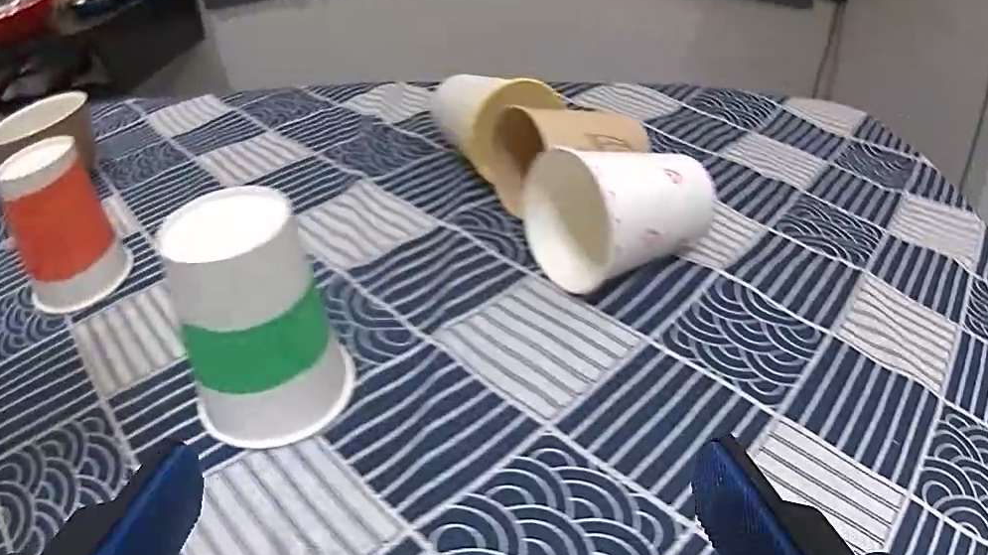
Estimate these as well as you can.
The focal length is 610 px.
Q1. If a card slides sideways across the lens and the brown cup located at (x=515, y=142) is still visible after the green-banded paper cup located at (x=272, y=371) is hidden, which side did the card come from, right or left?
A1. left

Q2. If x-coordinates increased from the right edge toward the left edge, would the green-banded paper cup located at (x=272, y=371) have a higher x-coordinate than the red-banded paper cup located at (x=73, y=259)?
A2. no

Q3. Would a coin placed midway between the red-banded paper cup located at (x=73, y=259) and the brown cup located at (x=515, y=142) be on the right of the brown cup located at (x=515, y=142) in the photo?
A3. no

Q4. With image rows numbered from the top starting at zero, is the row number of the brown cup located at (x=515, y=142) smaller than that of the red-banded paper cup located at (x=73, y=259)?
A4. yes

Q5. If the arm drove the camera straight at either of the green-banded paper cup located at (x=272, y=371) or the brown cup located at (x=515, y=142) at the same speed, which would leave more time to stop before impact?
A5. the brown cup

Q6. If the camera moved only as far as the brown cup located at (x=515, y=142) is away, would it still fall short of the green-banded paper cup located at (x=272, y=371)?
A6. no

